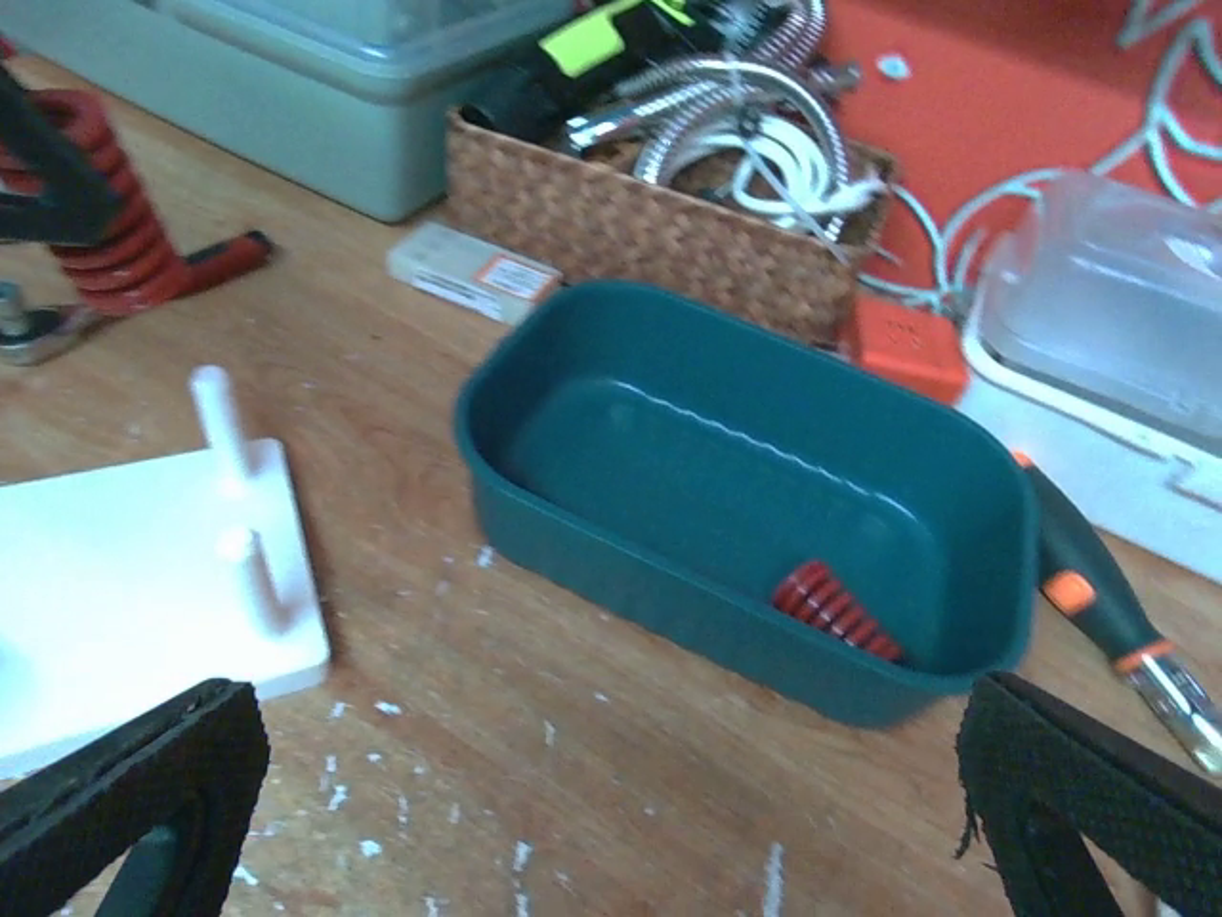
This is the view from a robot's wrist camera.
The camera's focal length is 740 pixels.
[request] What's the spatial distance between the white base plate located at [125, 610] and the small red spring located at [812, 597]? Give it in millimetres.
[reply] 271 mm
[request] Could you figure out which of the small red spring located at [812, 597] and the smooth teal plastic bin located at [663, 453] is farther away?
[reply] The smooth teal plastic bin
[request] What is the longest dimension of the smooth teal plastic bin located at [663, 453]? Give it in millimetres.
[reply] 242 mm
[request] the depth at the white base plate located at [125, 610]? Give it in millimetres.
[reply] 275 mm
